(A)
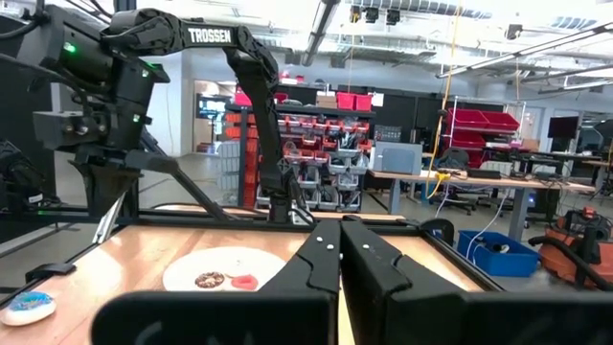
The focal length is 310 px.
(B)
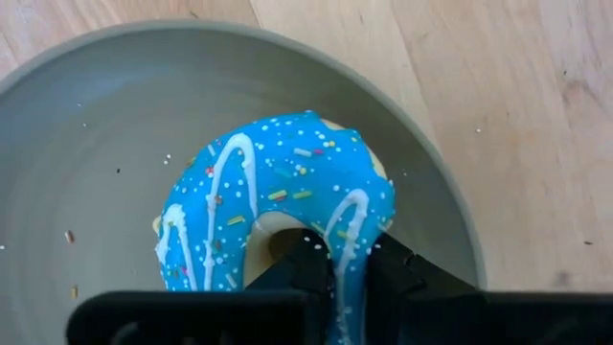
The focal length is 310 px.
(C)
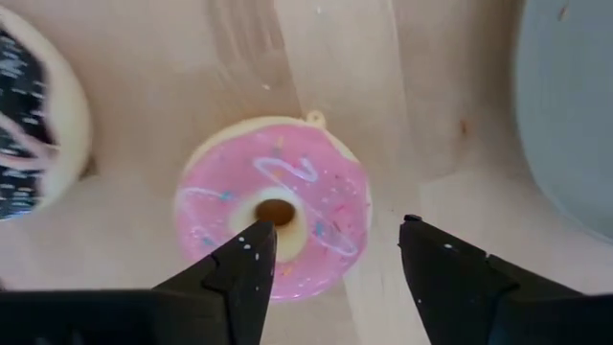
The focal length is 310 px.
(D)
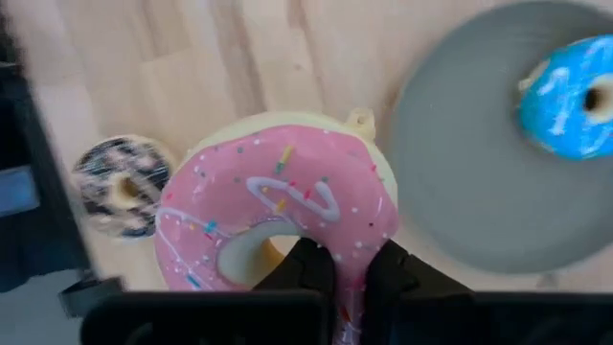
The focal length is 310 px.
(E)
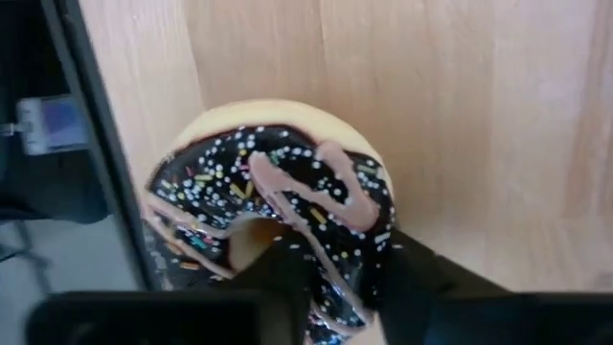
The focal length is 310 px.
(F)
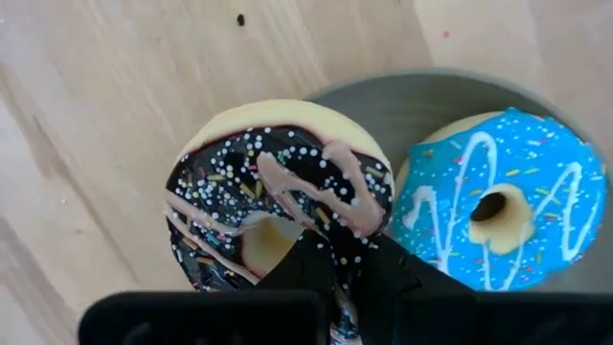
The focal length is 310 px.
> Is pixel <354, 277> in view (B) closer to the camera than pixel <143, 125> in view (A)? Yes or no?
yes
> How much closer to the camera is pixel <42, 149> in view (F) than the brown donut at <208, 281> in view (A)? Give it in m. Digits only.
0.33
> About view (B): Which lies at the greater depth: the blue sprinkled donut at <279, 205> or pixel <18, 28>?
pixel <18, 28>
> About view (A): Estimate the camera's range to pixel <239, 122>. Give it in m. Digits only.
2.68
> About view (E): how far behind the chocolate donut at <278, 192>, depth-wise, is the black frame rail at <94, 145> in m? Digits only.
0.05
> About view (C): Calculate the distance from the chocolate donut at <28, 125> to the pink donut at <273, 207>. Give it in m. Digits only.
0.09
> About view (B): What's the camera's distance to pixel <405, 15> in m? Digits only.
0.11
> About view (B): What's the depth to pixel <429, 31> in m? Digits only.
0.11
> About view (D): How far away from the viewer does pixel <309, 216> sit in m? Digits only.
0.08
